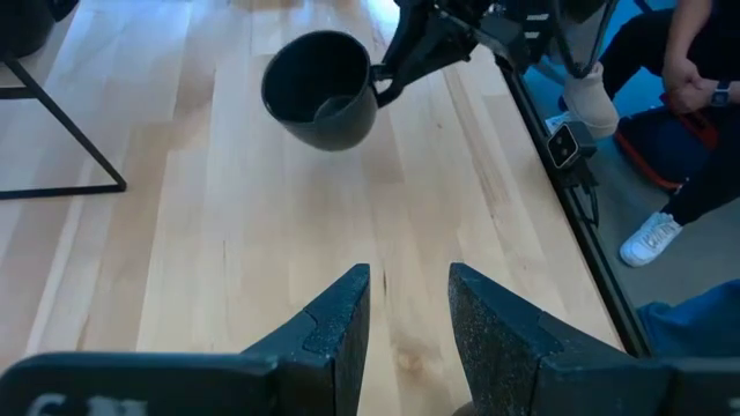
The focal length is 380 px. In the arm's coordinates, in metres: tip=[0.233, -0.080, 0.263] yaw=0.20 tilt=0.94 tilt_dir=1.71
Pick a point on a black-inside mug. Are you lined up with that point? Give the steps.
Black-inside mug: at (319, 93)
Where the gripper would land if lowered vertically: (358, 400)
Gap right in the image ≈ -0.056 m
Gap up in the image ≈ 0.288 m
Image right, in the arm's axes = (cos(yaw), sin(yaw)) = (cos(0.20), sin(0.20)) = (0.980, 0.199)
Image up, in the arm's axes = (-sin(yaw), cos(yaw)) = (-0.199, 0.980)
Move = gap right × image right + gap up × image up = -0.056 × (0.980, 0.199) + 0.288 × (-0.199, 0.980) = (-0.112, 0.271) m
Target = tip + move = (0.233, -0.080) + (-0.112, 0.271) = (0.121, 0.191) m
Distance to move = √((-0.112)² + 0.271²) = 0.293 m
Lined up (within 0.02 m)? 0.293 ≥ 0.02, so no
